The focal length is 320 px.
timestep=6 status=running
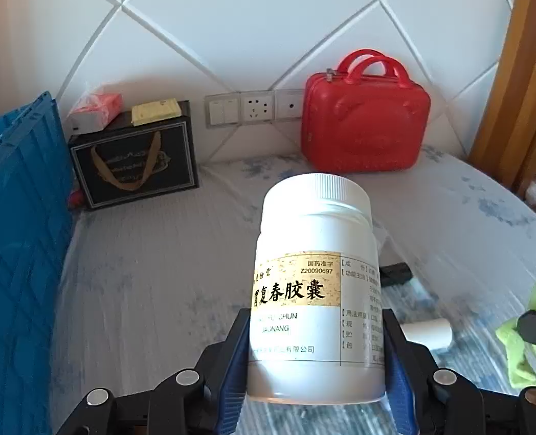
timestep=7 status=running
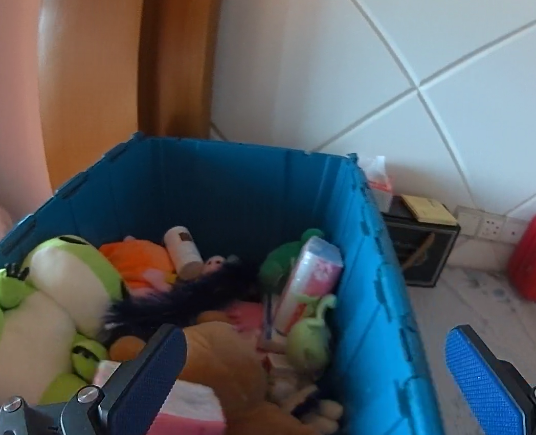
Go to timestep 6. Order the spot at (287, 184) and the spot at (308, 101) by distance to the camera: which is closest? the spot at (287, 184)
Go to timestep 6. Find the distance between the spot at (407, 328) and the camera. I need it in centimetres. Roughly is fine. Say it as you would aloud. forty centimetres
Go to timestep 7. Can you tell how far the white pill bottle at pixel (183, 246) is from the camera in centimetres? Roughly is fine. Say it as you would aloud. forty-six centimetres
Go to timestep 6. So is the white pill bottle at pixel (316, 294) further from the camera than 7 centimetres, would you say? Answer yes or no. yes
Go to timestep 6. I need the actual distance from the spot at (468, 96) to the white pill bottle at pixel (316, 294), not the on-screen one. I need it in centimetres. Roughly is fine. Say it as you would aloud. one hundred six centimetres
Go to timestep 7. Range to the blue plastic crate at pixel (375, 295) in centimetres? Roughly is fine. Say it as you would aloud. twenty-five centimetres
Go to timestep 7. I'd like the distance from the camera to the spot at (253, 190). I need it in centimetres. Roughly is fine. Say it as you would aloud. fifty-seven centimetres
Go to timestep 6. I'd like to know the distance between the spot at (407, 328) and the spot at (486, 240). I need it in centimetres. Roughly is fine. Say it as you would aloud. thirty-six centimetres
